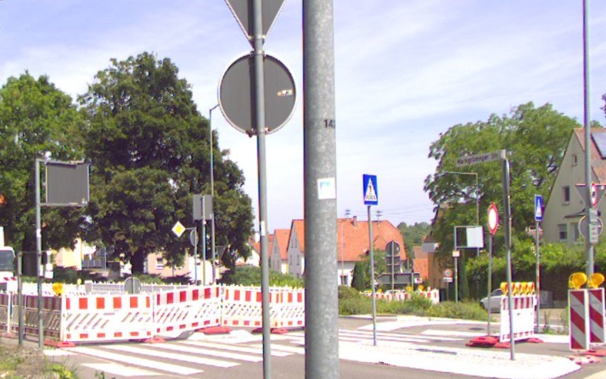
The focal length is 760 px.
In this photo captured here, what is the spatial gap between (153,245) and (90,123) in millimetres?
7417

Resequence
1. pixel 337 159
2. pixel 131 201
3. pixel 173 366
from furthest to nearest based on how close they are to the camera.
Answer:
pixel 131 201 > pixel 173 366 > pixel 337 159

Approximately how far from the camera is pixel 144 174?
133 feet

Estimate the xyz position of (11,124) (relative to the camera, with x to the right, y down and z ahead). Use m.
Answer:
(-19.09, -4.33, 48.24)

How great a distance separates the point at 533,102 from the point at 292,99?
67545mm

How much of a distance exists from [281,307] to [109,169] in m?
21.2

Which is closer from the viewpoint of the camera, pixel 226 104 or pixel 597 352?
pixel 226 104

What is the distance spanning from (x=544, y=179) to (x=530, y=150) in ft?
16.2

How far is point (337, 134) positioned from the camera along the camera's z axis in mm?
3985

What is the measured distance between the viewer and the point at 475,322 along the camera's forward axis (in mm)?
22397

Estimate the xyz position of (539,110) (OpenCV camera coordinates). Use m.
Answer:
(18.12, -5.81, 68.02)

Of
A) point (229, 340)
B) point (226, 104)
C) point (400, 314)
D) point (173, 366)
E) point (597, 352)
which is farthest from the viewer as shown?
point (400, 314)

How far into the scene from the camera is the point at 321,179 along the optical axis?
3.84m

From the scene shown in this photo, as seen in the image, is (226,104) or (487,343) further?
(487,343)

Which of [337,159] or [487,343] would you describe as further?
[487,343]

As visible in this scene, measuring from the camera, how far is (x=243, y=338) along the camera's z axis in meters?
17.2

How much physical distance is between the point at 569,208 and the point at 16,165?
4065cm

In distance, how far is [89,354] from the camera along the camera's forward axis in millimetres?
13672

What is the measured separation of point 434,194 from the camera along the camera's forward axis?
241 ft

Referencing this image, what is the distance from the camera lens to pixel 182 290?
17282mm

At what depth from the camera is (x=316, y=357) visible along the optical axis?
13.9m

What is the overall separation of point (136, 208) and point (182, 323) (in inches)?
917

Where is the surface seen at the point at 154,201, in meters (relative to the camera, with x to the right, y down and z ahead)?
(-7.73, 0.55, 39.76)
